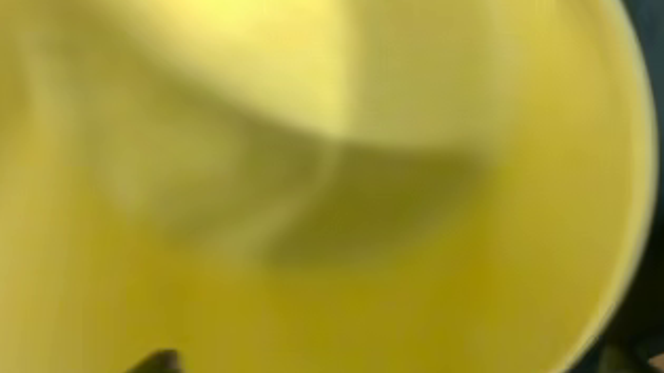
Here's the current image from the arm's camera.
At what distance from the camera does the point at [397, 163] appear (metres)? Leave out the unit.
0.139
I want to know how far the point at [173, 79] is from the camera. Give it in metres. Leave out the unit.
0.133
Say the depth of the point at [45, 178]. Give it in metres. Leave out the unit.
0.137
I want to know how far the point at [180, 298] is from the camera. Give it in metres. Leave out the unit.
0.144
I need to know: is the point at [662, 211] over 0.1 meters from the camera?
yes
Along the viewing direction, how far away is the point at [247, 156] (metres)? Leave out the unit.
0.139
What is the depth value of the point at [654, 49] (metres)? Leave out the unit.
0.125
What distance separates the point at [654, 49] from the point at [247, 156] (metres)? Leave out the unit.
0.082
